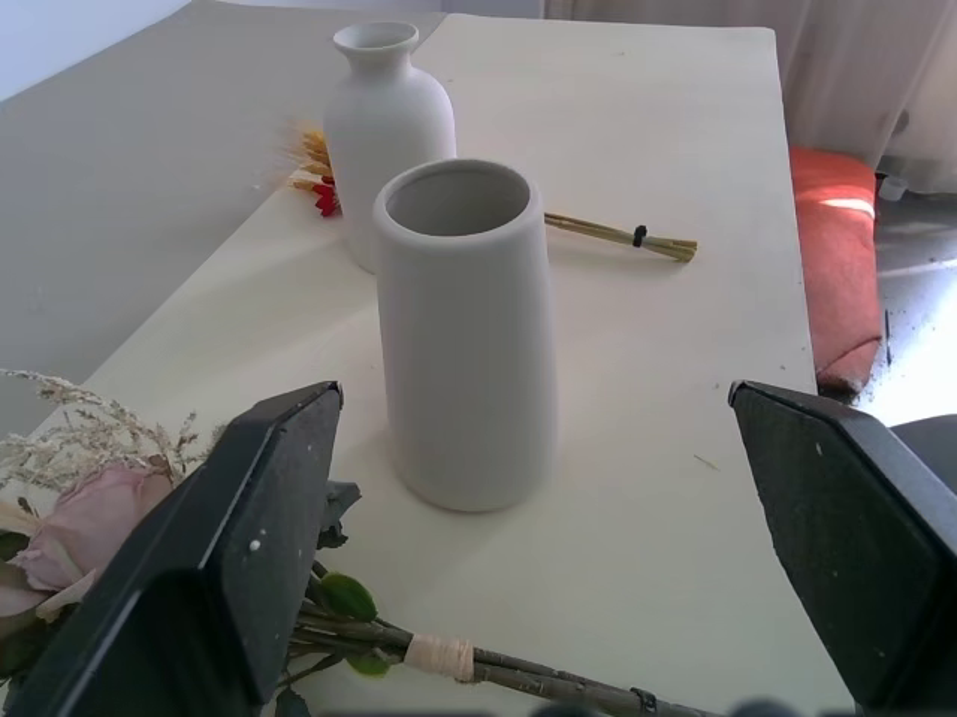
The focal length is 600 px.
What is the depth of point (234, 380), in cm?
33.0
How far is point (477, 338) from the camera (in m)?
0.203
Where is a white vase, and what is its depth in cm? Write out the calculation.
Position in the image: (386, 123)
Edge pixels: (330, 155), (453, 130)
Apparent size = √((453 - 330)² + (155 - 130)²) = 126 px
Physical size ≈ 7.2 cm
Distance from the camera = focal length × physical size / apparent size = 600 × 7.2 / 126 = 34.3 cm
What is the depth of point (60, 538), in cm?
17.4
